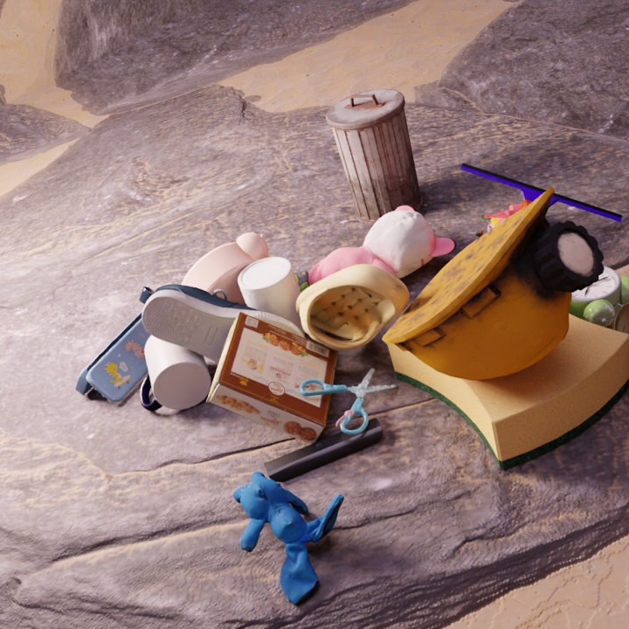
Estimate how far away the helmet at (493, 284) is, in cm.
85.4
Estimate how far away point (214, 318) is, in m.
1.069
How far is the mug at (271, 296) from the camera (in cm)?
116.5
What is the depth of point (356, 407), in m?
0.993
